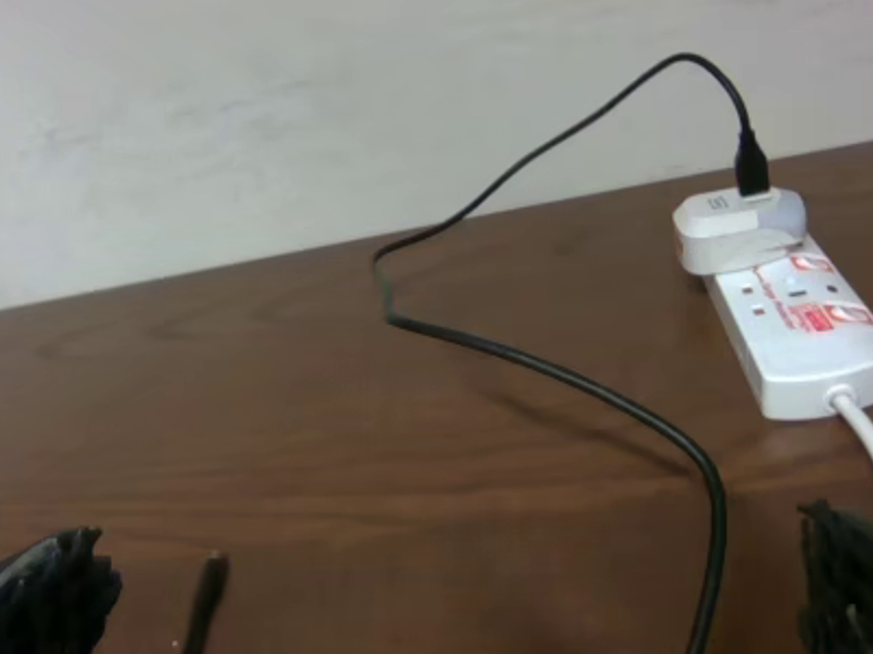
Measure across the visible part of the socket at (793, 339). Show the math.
Actual size ≈ 7.0 cm
Edges: (741, 361), (868, 308)
Size in the image = √((868 − 741)² + (361 − 308)²) = 138 px
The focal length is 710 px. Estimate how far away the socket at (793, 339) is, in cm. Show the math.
Depth = focal length × actual size / size in the image = 710 × 7.0 / 138 = 36.0 cm
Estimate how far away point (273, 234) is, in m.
0.644
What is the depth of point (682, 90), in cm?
55.6
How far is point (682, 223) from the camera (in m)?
0.406
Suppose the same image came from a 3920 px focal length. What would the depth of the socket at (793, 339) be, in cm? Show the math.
Depth = focal length × actual size / size in the image = 3920 × 7.0 / 138 = 198.8 cm
